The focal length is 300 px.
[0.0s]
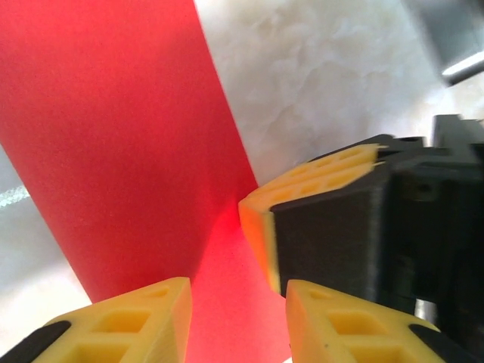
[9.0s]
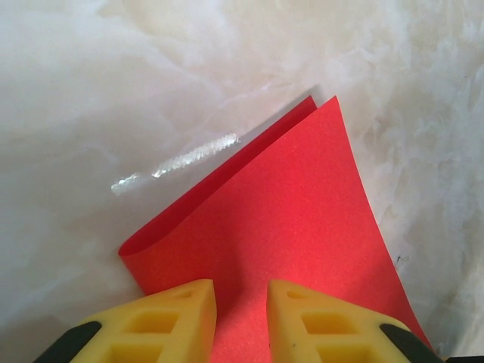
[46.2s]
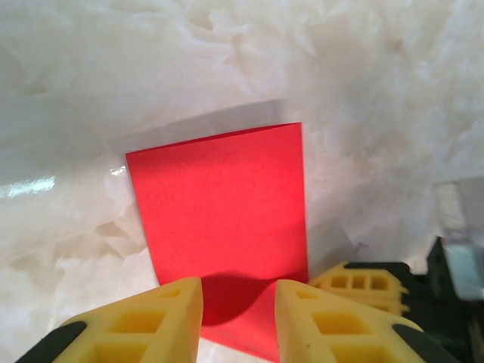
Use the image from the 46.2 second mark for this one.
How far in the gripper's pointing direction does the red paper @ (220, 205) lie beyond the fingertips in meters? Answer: Estimated 0.066 m.
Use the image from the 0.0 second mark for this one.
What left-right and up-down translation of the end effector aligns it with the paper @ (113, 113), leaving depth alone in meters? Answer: It needs 0.048 m to the left and 0.046 m up.
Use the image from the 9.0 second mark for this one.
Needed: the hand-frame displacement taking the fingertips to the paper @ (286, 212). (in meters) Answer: 0.018 m to the right, 0.013 m up and 0.027 m forward from the fingertips.
